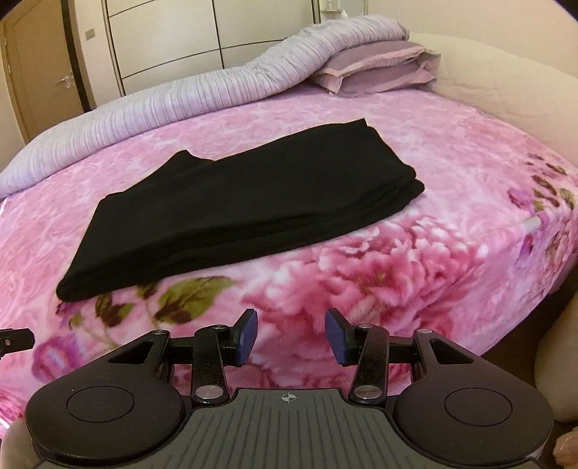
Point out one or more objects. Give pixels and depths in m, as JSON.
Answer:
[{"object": "rolled lilac quilt", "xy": [181, 101], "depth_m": 0.726}]

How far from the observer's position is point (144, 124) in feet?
2.382

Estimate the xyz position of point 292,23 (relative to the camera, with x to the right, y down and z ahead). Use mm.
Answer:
(28, -1900, 1657)

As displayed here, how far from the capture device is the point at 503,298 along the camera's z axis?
31.2 cm

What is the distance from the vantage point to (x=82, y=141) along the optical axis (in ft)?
2.216

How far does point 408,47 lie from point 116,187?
1045mm

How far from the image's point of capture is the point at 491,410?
0.042 meters

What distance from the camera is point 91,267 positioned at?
22.9 centimetres

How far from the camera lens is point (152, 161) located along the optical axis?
1.803 feet

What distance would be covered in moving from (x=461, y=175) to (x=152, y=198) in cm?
45.1

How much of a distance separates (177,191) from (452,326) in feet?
1.310

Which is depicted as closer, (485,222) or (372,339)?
(372,339)

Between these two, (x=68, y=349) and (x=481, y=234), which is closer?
(x=68, y=349)

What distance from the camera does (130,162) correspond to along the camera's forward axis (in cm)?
57.2

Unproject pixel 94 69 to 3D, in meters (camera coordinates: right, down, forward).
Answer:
(-1.587, -1.491, 1.382)

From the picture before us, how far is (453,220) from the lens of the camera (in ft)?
0.885

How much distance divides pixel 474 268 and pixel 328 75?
826 millimetres

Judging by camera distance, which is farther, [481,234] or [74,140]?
[74,140]
